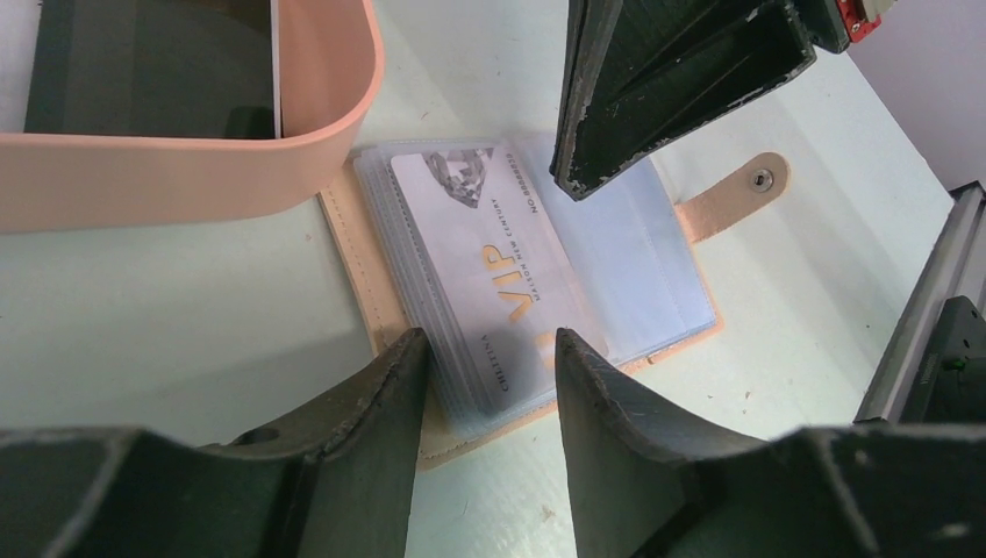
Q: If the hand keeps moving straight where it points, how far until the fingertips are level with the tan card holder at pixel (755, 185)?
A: 81 mm
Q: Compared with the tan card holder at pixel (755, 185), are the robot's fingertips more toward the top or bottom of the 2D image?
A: bottom
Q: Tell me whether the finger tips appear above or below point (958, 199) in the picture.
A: below
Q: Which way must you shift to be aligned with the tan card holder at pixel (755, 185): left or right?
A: right
